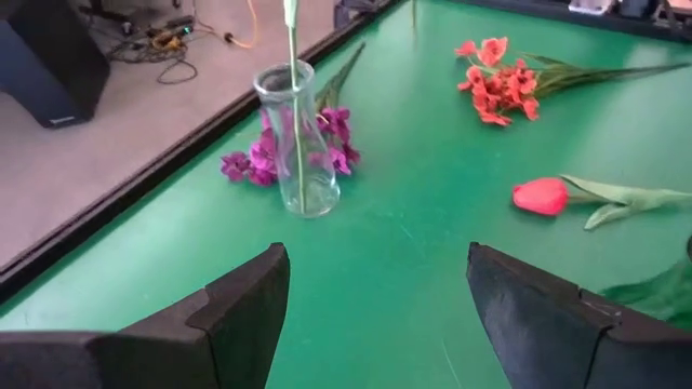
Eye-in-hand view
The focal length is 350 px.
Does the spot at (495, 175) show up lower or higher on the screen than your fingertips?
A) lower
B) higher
B

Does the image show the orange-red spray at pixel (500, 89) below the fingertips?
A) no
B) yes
A

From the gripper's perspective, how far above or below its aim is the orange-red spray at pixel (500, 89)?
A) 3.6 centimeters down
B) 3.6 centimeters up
B

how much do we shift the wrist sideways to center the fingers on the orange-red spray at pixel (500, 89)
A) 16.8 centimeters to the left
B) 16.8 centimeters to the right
B

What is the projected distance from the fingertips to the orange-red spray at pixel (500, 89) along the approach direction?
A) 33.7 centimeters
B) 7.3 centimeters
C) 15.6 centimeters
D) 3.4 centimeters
A

